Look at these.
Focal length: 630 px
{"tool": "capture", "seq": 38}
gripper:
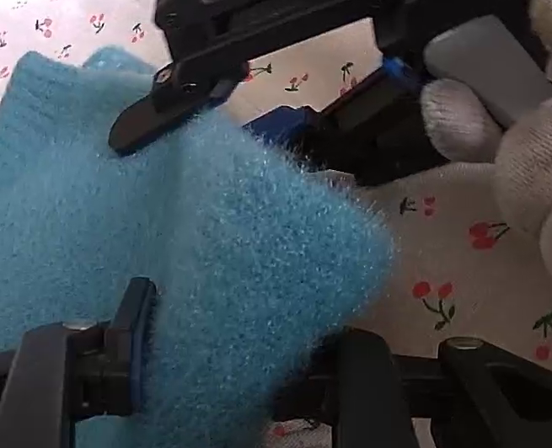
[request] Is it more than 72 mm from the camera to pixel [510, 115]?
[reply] yes
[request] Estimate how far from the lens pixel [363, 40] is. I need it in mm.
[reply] The distance from the camera to pixel [363, 40] is 258 mm.
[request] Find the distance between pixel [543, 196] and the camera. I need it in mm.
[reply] The camera depth at pixel [543, 196] is 114 mm.
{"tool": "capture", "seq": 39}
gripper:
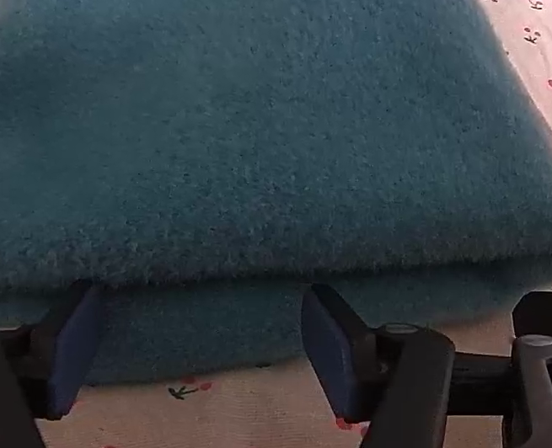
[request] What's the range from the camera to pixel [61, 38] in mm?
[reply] Pixel [61, 38] sits 186 mm from the camera.
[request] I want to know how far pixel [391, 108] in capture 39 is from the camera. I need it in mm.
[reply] Along the camera's viewing axis, pixel [391, 108] in capture 39 is 182 mm out.
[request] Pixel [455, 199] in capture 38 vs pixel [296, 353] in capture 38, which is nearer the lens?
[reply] Of pixel [455, 199] in capture 38 and pixel [296, 353] in capture 38, the one in front from the camera's view is pixel [296, 353] in capture 38.
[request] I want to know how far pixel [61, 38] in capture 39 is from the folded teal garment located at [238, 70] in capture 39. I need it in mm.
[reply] The distance separating pixel [61, 38] in capture 39 and the folded teal garment located at [238, 70] in capture 39 is roughly 60 mm.
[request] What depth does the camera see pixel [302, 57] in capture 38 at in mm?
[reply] The distance between the lens and pixel [302, 57] in capture 38 is 280 mm.
